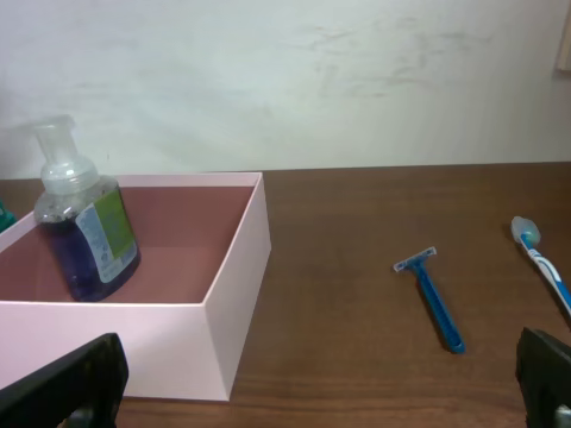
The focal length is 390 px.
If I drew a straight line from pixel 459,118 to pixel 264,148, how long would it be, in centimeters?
Straight-line distance, pixel 459,118 to pixel 264,148: 30.6 centimeters.
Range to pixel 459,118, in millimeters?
From the lens, pixel 459,118 is about 571 millimeters away.
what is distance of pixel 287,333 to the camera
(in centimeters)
Measured from the camera, pixel 287,333 is 32.4 centimeters away.
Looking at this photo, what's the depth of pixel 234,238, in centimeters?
Pixel 234,238 has a depth from the camera of 29.5 centimeters.
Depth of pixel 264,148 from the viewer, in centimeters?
The distance between the lens and pixel 264,148 is 62.3 centimeters.
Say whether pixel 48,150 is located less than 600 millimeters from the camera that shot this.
yes
